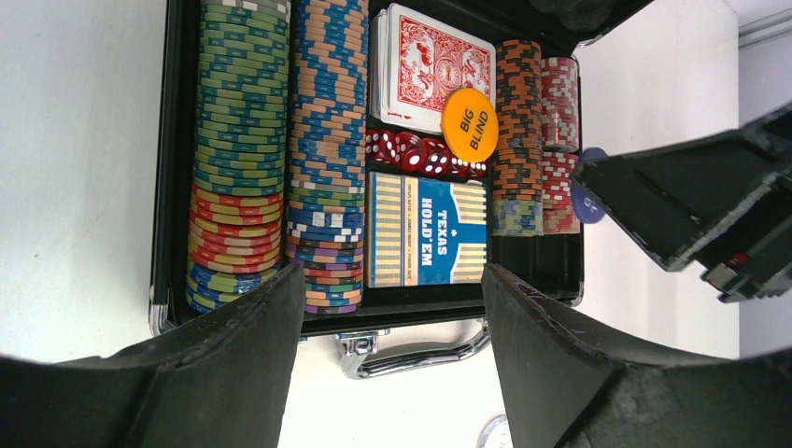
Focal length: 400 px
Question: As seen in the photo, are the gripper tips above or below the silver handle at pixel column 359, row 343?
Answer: The gripper tips appear above the silver handle at pixel column 359, row 343 in the photo.

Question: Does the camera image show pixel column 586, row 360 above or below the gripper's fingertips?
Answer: In the camera image, pixel column 586, row 360 is below the gripper's fingertips.

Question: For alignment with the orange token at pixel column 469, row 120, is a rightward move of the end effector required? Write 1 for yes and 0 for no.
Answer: 1

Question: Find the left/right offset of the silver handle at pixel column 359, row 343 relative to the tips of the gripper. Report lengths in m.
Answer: 0.019 metres to the left or so.

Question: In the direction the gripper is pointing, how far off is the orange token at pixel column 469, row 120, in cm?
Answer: Something like 13.9 centimetres.

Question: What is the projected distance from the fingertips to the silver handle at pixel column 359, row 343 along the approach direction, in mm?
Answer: About 7 millimetres.

